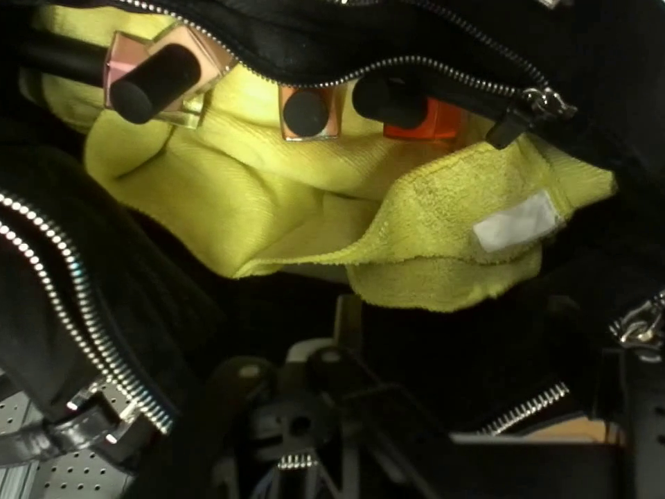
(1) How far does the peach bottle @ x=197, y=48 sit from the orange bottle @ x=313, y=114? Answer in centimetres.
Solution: approximately 5.3 centimeters
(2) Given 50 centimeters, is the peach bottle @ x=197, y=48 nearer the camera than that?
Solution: yes
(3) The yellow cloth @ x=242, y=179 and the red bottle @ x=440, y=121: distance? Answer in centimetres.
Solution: approximately 9.9 centimeters
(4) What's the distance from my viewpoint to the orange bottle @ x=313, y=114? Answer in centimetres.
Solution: approximately 21.0 centimeters
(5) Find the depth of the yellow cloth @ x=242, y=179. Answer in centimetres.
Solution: approximately 25.4 centimeters
